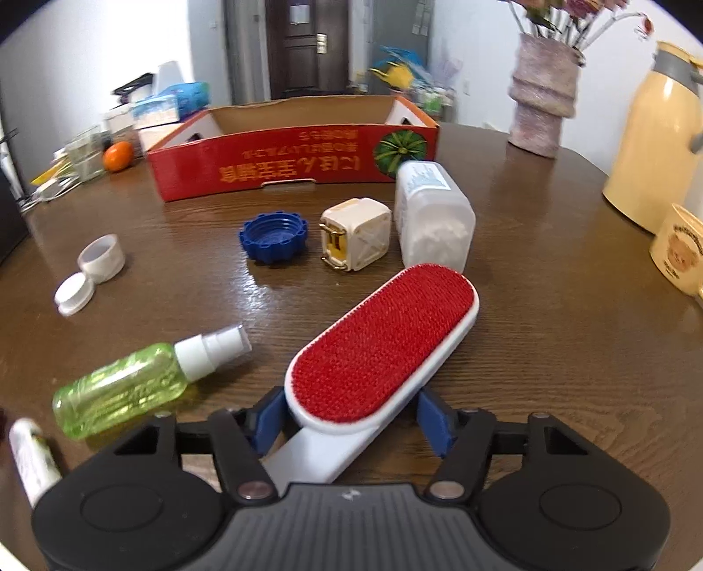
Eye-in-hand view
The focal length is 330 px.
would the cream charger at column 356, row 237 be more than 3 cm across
yes
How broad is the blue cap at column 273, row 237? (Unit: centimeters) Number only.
5.2
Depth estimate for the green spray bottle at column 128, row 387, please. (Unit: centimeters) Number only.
14.5
